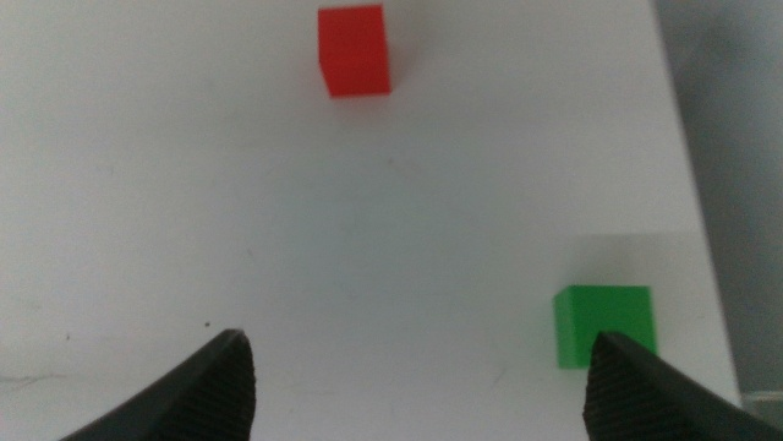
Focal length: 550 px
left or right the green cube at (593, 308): right
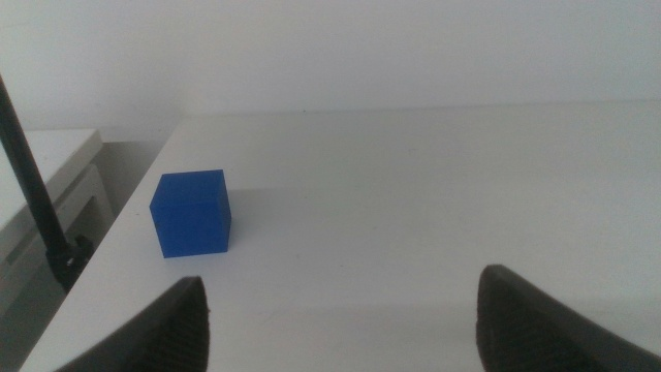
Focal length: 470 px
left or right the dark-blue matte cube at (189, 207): left
